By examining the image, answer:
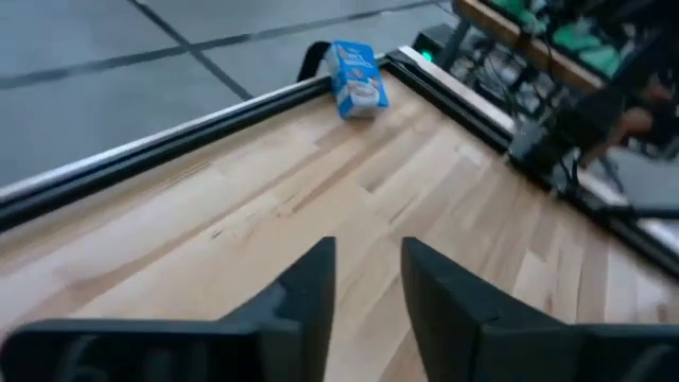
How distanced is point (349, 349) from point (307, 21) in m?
3.020

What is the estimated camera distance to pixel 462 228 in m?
0.500

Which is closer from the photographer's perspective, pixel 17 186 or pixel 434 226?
pixel 17 186

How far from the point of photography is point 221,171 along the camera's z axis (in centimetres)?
41.1

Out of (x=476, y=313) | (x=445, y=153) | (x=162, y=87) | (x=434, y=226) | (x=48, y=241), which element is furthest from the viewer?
(x=162, y=87)

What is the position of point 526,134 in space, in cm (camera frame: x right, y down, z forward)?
(37.8, -12.2, 69.8)

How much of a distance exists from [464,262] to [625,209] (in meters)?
0.393

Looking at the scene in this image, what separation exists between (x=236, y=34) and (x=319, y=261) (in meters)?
2.625

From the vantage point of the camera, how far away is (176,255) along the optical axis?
32.8cm

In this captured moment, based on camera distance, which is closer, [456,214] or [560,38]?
[456,214]

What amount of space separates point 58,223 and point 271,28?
103.53 inches

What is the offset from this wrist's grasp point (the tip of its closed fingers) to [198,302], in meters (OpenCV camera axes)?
(-0.139, 0.079, 0.199)

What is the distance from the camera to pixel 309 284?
7.2 cm

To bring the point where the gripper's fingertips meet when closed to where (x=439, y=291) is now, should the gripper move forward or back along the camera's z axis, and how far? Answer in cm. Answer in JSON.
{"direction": "back", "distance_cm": 3.5}

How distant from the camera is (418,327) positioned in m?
0.090

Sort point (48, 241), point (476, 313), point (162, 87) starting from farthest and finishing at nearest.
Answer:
point (162, 87)
point (48, 241)
point (476, 313)

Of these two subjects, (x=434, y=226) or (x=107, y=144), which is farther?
(x=107, y=144)

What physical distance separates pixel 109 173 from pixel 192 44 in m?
2.088

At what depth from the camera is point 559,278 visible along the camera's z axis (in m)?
0.507

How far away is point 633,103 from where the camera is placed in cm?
53.7

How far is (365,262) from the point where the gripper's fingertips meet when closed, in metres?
0.299

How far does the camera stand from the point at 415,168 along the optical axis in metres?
0.554

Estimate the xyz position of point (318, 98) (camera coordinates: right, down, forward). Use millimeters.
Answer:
(-39, -163, 583)

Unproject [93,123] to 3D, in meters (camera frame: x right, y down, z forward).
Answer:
(-1.063, -0.302, 1.460)

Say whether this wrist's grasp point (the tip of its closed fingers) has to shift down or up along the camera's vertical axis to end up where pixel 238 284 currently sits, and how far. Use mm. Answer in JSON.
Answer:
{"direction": "down", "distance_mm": 69}

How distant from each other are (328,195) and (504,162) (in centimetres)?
40.9

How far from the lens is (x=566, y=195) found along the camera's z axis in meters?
0.654
